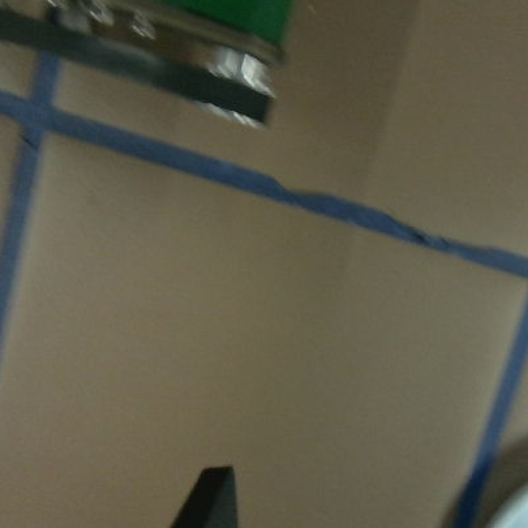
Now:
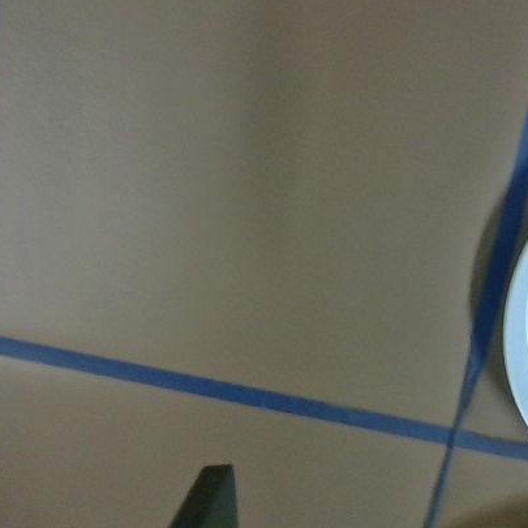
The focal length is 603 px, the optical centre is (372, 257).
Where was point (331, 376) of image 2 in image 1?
out of view
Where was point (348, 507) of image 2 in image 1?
out of view
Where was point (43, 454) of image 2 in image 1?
out of view
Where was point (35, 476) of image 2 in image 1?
out of view
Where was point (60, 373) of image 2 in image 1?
out of view
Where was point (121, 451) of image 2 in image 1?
out of view
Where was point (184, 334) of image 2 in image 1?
out of view
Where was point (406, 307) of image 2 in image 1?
out of view
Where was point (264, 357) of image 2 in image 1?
out of view
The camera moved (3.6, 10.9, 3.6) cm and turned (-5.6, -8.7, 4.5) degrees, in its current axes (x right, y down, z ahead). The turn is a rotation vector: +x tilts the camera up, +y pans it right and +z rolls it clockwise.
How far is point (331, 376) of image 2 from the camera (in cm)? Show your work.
In image 1: out of view, so can't triangulate
Depth by eye ~ 29.7 cm
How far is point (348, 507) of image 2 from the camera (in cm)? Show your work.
In image 1: out of view, so can't triangulate
Depth by eye ~ 31.5 cm
